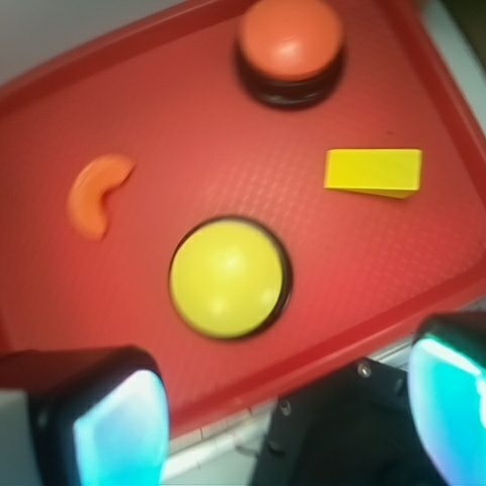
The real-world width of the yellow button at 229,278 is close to 8.0cm.
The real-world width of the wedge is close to 3.3cm.
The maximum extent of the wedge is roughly 6.9cm.
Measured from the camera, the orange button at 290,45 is 22.8cm away.
